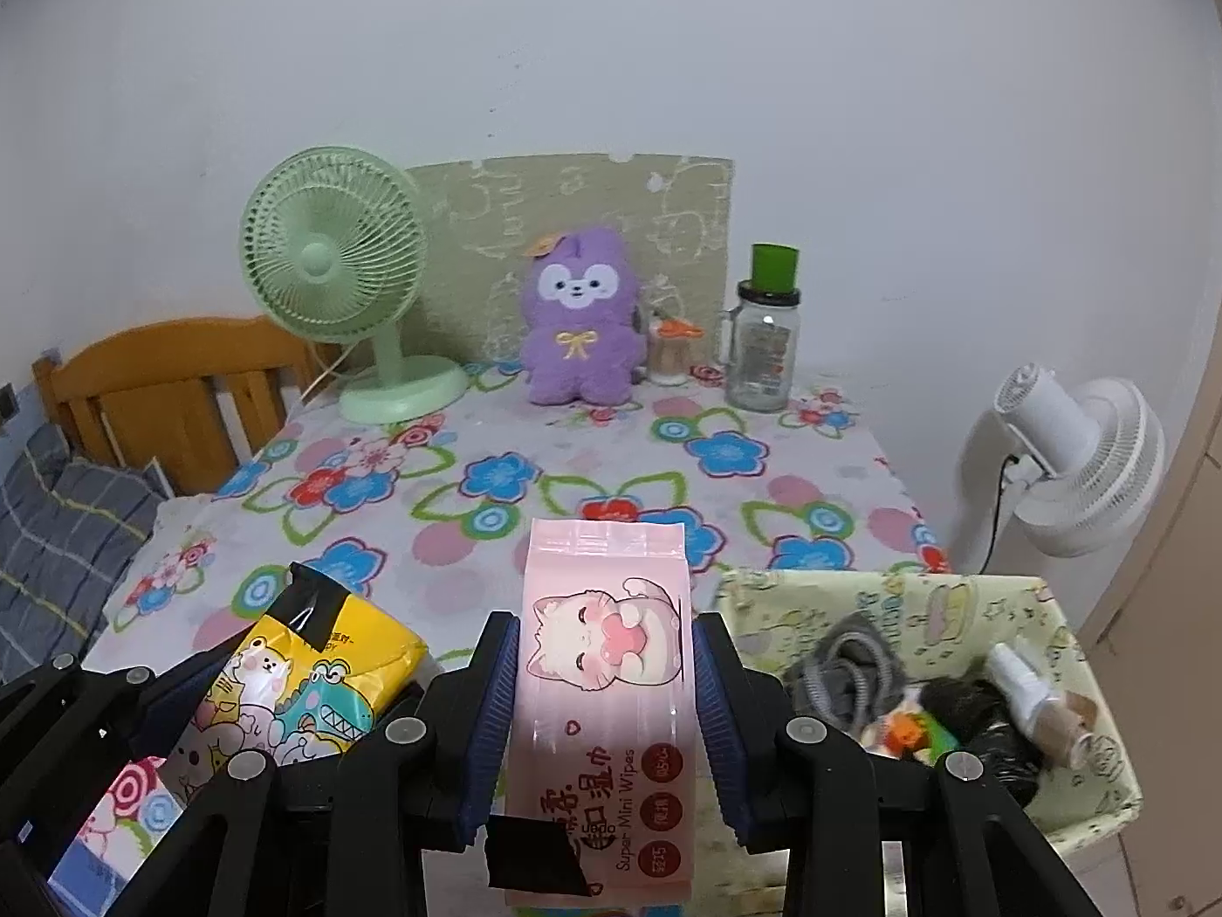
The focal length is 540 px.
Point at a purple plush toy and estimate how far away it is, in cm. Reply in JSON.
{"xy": [581, 349], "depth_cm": 57.8}
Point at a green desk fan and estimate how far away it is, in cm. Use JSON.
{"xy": [334, 246], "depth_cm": 42.9}
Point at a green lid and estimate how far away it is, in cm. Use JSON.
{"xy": [775, 263], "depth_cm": 50.7}
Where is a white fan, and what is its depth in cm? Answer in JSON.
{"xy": [1061, 491], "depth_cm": 54.1}
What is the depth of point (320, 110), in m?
0.52
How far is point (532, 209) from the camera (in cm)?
61.3
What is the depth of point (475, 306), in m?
0.69
